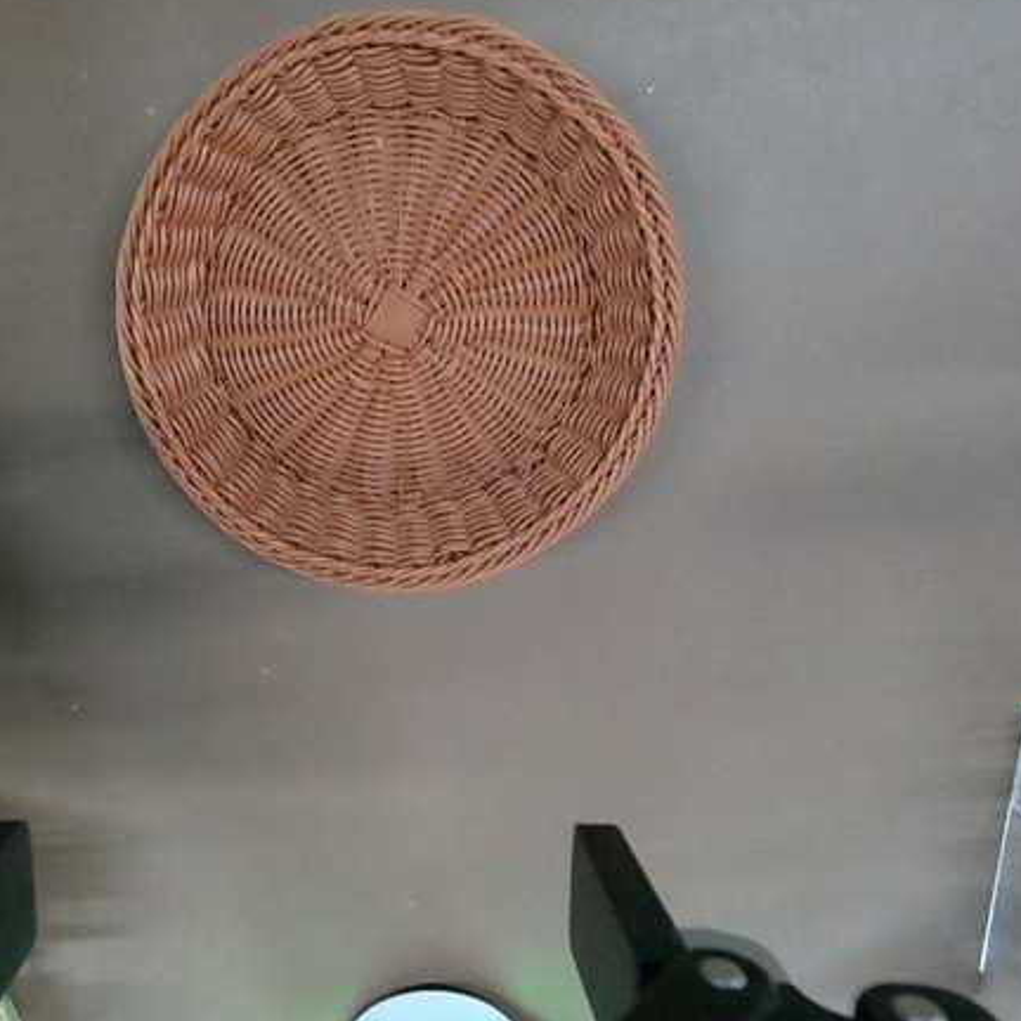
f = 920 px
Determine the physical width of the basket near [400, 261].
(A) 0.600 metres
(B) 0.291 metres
(B)
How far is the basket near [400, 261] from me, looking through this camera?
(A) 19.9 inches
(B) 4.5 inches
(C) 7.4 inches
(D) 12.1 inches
(A)
